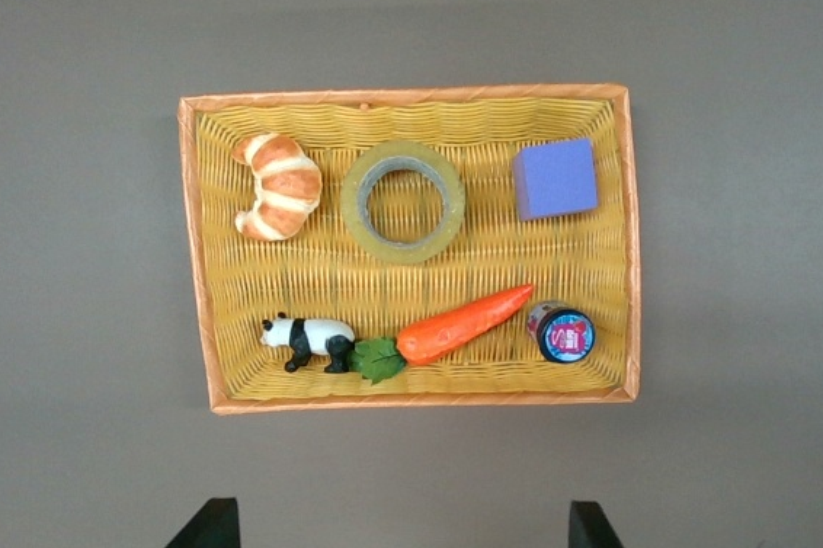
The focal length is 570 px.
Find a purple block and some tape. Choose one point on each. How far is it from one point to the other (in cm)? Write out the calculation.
Purple block: pixel (556, 178), depth ≈ 48.8 cm
Tape: pixel (391, 156), depth ≈ 50.0 cm
Gap in the image plane ≈ 14.5 cm
Depth gap = 50.0 - 48.8 = 1.2 cm
Straight-line distance = sqrt(gap in the image plane^2 + depth gap^2) = sqrt(14.5^2 + 1.2^2) = 14.5 cm
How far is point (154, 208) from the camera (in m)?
0.56
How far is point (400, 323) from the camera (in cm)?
56.6
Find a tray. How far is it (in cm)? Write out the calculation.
Location: (577, 258)
Edge pixels: (190, 254), (636, 241)
Span in pixels = sqrt((636 - 190)^2 + (254 - 241)^2) = 446 px
Actual span ≈ 39.4 cm
Depth = focal length * actual span / span in pixels = 570 * 39.4 / 446 = 50.4 cm
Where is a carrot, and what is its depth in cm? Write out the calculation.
Location: (436, 336)
Edge pixels: (400, 351), (522, 305)
Span in pixels = sqrt((522 - 400)^2 + (351 - 305)^2) = 130 px
Actual span ≈ 12.5 cm
Depth = focal length * actual span / span in pixels = 570 * 12.5 / 130 = 54.8 cm
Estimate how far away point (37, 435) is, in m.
0.58
